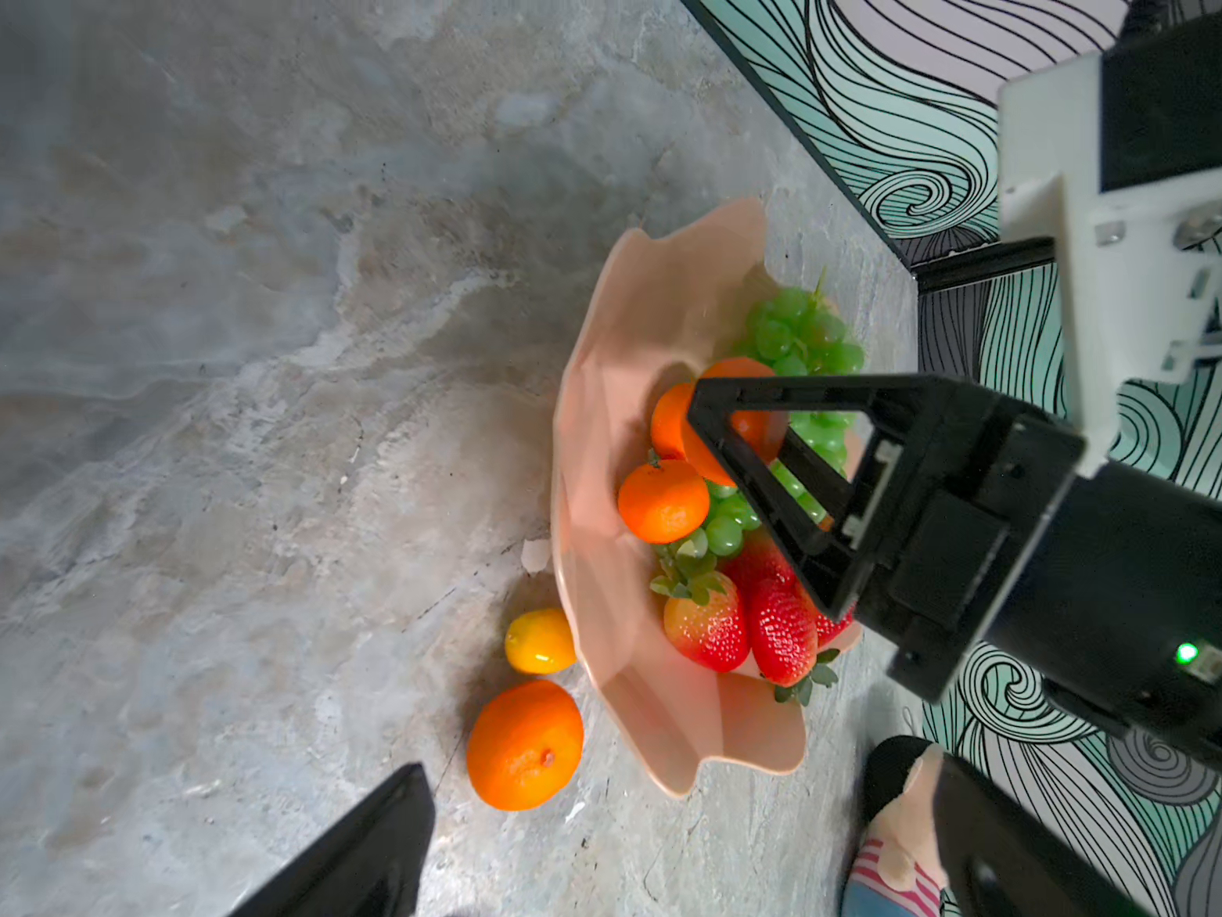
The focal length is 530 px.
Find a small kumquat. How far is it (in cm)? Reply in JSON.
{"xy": [541, 642], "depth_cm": 21.0}
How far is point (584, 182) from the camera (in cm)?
25.6
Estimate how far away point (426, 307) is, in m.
0.196
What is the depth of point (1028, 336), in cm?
65.3
